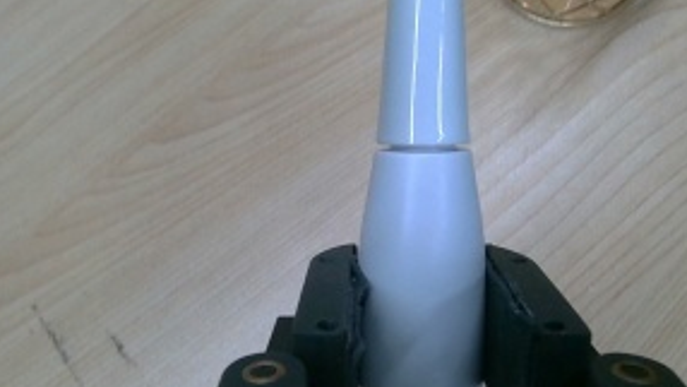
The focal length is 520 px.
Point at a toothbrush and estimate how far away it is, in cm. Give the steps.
Position in the image: (423, 241)
Edges: (361, 259), (484, 259)
Span in pixels = 484 − 361 = 123 px
Physical span ≈ 2.2 cm
Depth = focal length × physical span ÷ span in pixels = 520 × 2.2 ÷ 123 = 9.3 cm
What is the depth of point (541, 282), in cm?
8.9
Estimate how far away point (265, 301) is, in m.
0.212
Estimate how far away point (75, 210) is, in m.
0.225
